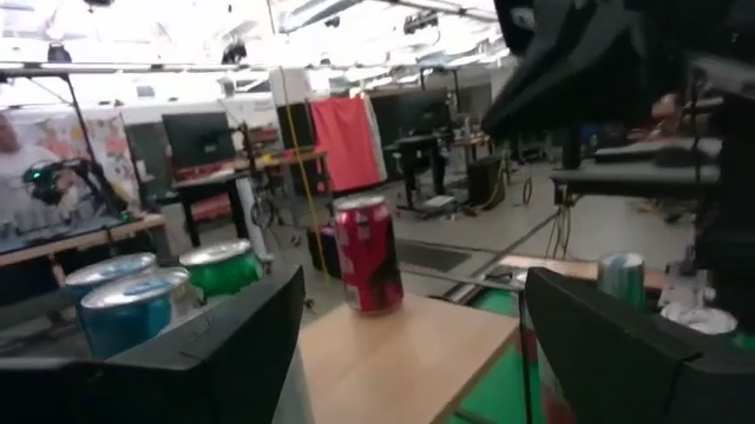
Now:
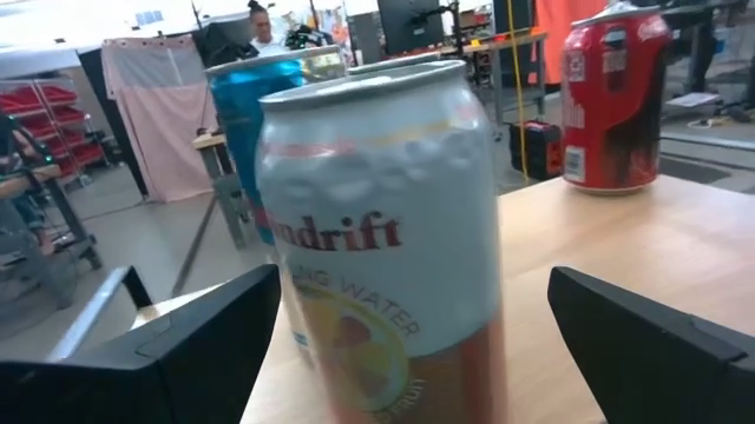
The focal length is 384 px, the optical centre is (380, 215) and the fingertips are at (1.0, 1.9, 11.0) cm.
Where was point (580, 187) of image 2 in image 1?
[359, 312]
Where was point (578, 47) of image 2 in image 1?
[343, 224]
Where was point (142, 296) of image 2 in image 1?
out of view
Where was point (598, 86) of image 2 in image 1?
[358, 248]
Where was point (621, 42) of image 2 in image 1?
[365, 223]
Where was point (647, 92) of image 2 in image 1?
[386, 250]
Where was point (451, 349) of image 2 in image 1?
out of view
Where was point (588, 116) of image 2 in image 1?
[355, 266]
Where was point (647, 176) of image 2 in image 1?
[397, 297]
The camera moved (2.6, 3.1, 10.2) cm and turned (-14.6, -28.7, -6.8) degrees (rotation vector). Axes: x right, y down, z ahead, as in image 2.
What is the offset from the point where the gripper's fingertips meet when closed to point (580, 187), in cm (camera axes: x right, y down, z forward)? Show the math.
Match in image 1: (359, 312)
Lens distortion: small
Without the rotation = (359, 312) rotated by (14.6, 28.7, 6.8) degrees = (555, 224)
Shift in y = 224 - 187 = 37 px
Pixels from centre = 224 - 215 = 9 px
Depth = (focal length * move down - pixels from centre * move ahead) / shift = (384 * 3.1 - 9 * 10.2) / 37 = (1190.4 - 91.8) / 37 = 1098.6 / 37 = 29.7 cm
Right of the camera = (x - centre x) * depth / focal length = (580 - 380) * 29.7 / 384 = 15.5 cm
Down from the camera = (y - centre y) * depth / focal length = (187 - 215) * 29.7 / 384 = -2.2 cm
From the fingertips = (right, down, depth) - fingertips = (15.5, -2.2, 29.7) - (1.0, 1.9, 11.0) = (14.5, -4.1, 18.7) cm
Is that point where the fingertips would close? no
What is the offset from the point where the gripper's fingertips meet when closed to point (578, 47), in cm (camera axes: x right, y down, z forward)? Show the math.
Match in image 1: (343, 224)
Lens distortion: small
Without the rotation = (343, 224) rotated by (14.6, 28.7, 6.8) degrees = (553, 127)
Shift in y = 127 - 47 = 80 px
Pixels from centre = 127 - 215 = -88 px
Depth = (focal length * move down - pixels from centre * move ahead) / shift = (384 * 3.1 - (-88) * 10.2) / 80 = (1190.4 - (-897.6)) / 80 = 2088 / 80 = 26.1 cm
Right of the camera: about 13.6 cm
Down from the camera: about -11.6 cm
From the fingertips = (right, down, depth) - fingertips = (13.6, -11.6, 26.1) - (1.0, 1.9, 11.0) = (12.6, -13.5, 15.1) cm
Is that point where the fingertips would close? no
